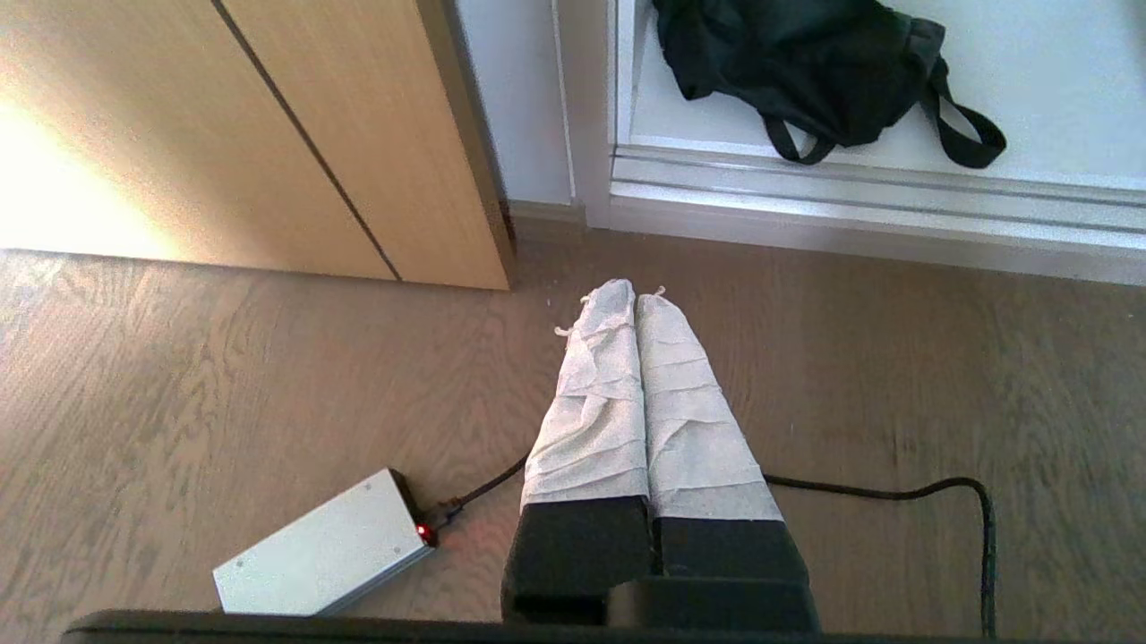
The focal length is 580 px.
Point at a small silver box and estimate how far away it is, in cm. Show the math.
Pixel: (347, 546)
Edges: (298, 519), (347, 602)
Apparent size = √((347 - 298)² + (602 - 519)²) = 96 px
Actual size ≈ 10.8 cm
Distance from the camera = focal length × actual size / apparent size = 580 × 10.8 / 96 = 65.2 cm
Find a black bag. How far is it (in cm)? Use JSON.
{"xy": [829, 63], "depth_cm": 76.6}
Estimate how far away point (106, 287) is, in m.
0.856
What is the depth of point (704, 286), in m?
0.806
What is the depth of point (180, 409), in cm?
77.2
